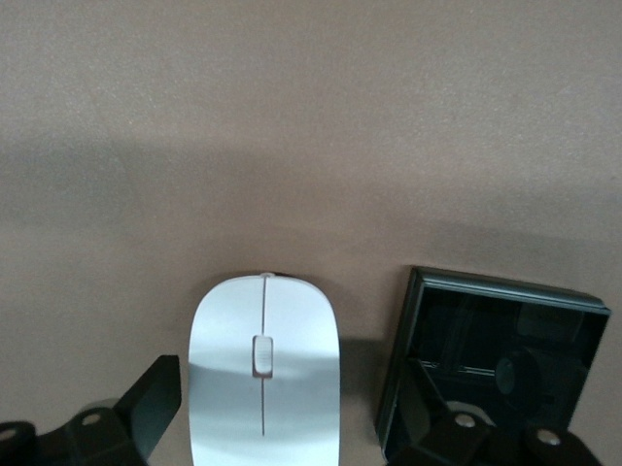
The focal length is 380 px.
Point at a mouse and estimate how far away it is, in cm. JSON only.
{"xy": [264, 388], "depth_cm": 13.4}
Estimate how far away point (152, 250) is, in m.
0.15
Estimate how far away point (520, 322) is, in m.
0.14
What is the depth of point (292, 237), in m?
0.15
